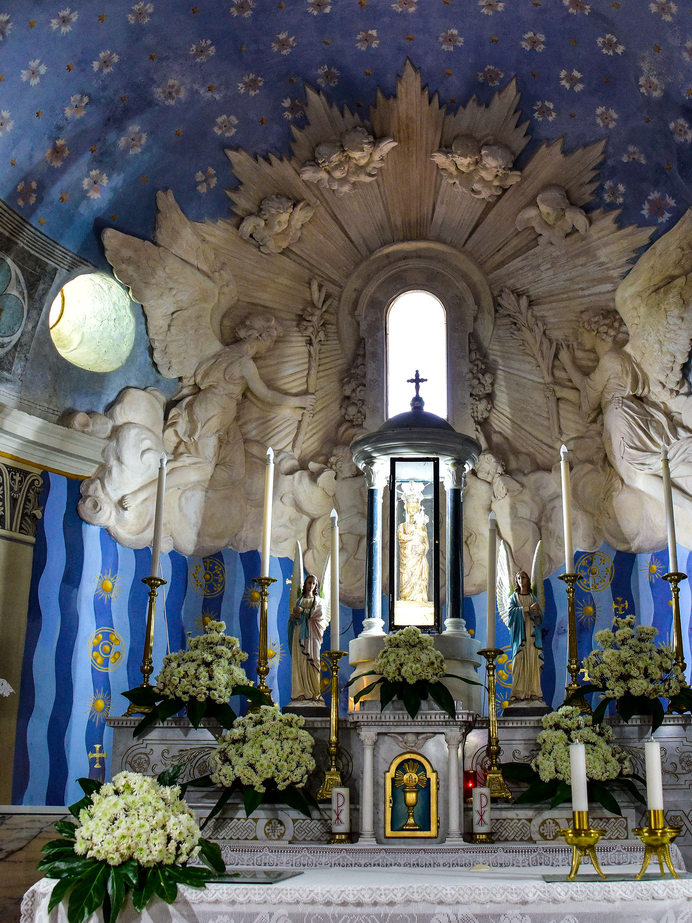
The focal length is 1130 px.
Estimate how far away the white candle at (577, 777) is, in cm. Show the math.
Edges: (577, 742), (580, 811)
True span ≈ 30.7 cm
Span in the image = √((580 - 577)² + (811 - 742)²) = 69 px
Depth = focal length × true span / span in the image = 1130 × 30.7 / 69 = 502.8 cm
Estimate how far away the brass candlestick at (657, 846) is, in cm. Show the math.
Edges: (659, 809), (659, 874)
True span ≈ 29.0 cm
Span in the image = 874 - 809 = 65 px
Depth = focal length × true span / span in the image = 1130 × 29.0 / 65 = 504.2 cm
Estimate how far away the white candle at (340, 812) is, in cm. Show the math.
Edges: (340, 786), (340, 833)
True span ≈ 27.0 cm
Span in the image = 833 - 786 = 47 px
Depth = focal length × true span / span in the image = 1130 × 27.0 / 47 = 649.1 cm
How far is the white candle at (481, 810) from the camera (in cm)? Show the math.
Edges: (481, 786), (482, 833)
True span ≈ 27.1 cm
Span in the image = √((482 - 481)² + (833 - 786)²) = 47 px
Depth = focal length × true span / span in the image = 1130 × 27.1 / 47 = 651.6 cm
